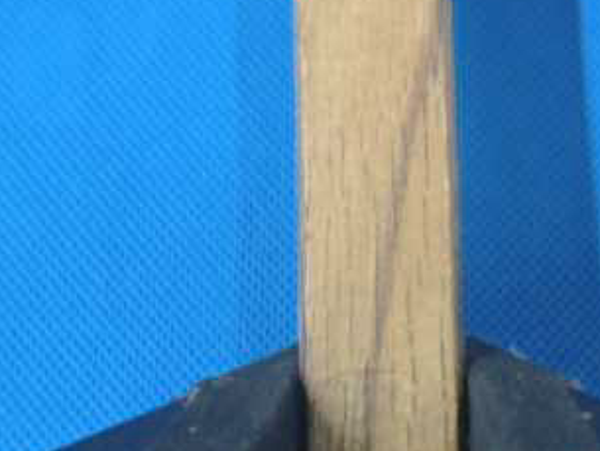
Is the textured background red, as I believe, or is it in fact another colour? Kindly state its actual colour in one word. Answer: Blue
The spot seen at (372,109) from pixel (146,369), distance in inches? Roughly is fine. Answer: 2 inches
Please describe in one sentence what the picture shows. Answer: The picture shows a straight piece of light brown wood with a darker diagonal streak, positioned between two dark gripper jaws against a blue textured background.
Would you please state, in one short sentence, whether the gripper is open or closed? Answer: The gripper is partly open, with its jaws on either side of an object.
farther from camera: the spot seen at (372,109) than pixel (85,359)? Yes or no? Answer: No
